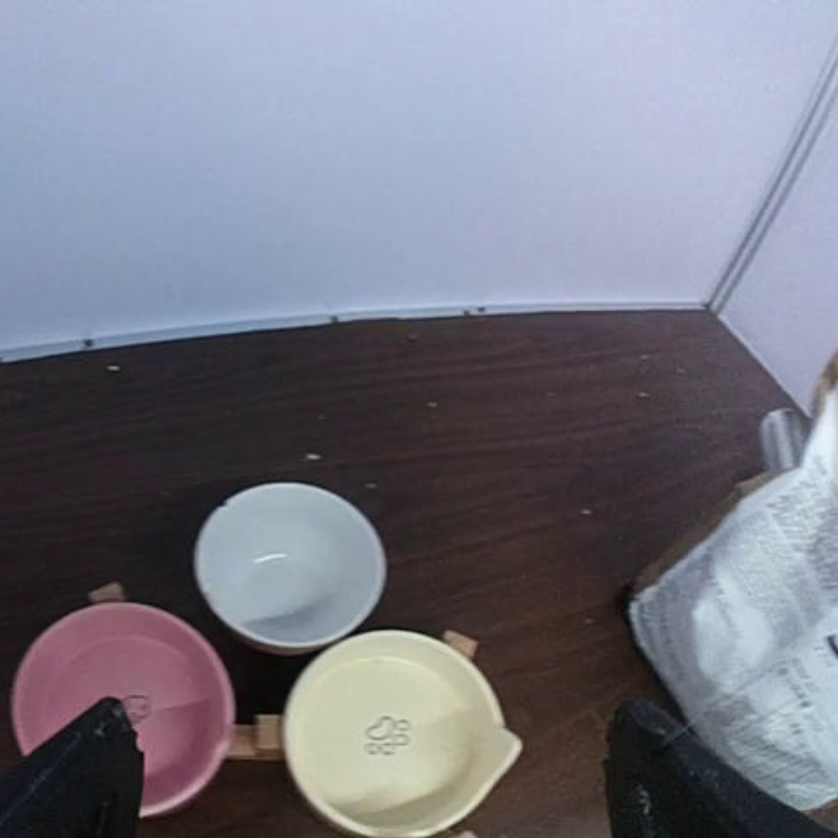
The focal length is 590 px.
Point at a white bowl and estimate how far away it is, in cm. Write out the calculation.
Position in the image: (288, 557)
Edges: (229, 625), (349, 505)
Apparent size = sqrt((349 - 229)^2 + (625 - 505)^2) = 170 px
Physical size ≈ 11.1 cm
Distance = focal length * physical size / apparent size = 590 * 11.1 / 170 = 38.5 cm
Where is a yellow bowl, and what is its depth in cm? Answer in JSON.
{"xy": [397, 742], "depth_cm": 32.5}
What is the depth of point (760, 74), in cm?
56.6
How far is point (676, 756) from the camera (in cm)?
7.0
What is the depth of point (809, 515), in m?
0.278
